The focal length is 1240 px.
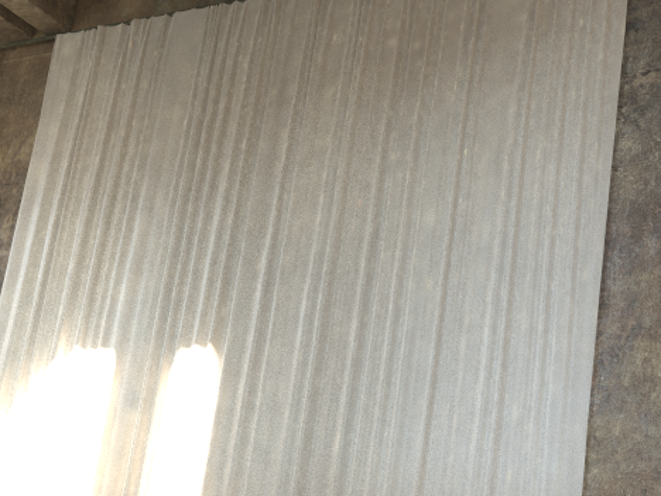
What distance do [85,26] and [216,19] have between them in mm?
2341

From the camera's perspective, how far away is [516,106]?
12382 millimetres

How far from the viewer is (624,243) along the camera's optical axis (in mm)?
11446

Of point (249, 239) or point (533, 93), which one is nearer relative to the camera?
point (533, 93)

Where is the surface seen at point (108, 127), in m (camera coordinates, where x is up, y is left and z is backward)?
(1.43, 2.69, -15.37)

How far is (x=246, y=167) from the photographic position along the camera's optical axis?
46.0 feet

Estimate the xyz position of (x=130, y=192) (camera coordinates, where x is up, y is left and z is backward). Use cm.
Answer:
(63, 234, -1480)

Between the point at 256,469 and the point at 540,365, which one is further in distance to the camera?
the point at 256,469

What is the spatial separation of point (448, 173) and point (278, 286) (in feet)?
7.05

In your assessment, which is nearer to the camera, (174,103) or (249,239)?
(249,239)

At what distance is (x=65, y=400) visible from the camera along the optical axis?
14.1 meters

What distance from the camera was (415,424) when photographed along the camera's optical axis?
11749 millimetres

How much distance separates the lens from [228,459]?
501 inches

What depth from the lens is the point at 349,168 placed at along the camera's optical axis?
521 inches

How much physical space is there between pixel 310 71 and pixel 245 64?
0.92m

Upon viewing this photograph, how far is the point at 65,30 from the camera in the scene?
16.7m

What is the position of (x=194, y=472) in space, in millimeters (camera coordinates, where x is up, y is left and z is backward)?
(-2350, 1427, -12890)

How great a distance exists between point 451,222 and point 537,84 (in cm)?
162

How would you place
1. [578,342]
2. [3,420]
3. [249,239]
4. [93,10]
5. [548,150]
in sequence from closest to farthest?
1. [578,342]
2. [548,150]
3. [249,239]
4. [3,420]
5. [93,10]

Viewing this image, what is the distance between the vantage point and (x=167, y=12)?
15.8 meters

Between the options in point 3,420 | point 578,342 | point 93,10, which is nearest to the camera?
point 578,342

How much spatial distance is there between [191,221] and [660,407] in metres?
5.87

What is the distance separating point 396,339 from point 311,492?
67.8 inches
